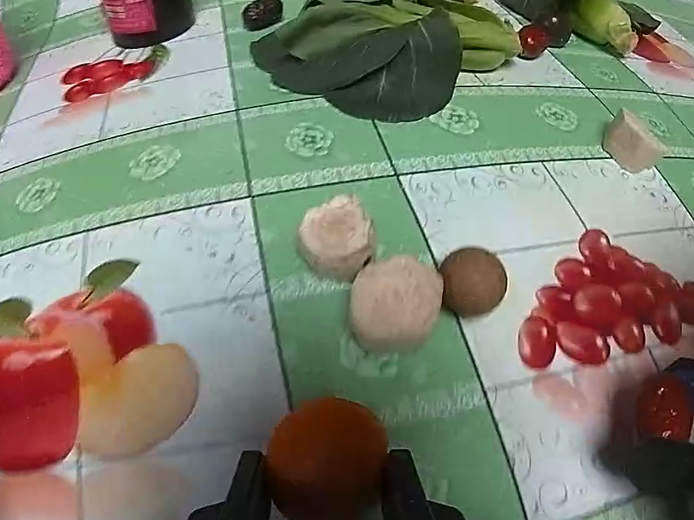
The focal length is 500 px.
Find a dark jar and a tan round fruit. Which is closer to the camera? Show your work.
Dark jar: pixel (146, 2), depth ~ 23.4 cm
Tan round fruit: pixel (472, 274), depth ~ 14.4 cm
Compare the depths: 14.4 < 23.4
Closer to the camera: tan round fruit
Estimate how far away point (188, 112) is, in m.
0.219
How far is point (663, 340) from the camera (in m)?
0.154
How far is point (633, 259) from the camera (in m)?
0.171
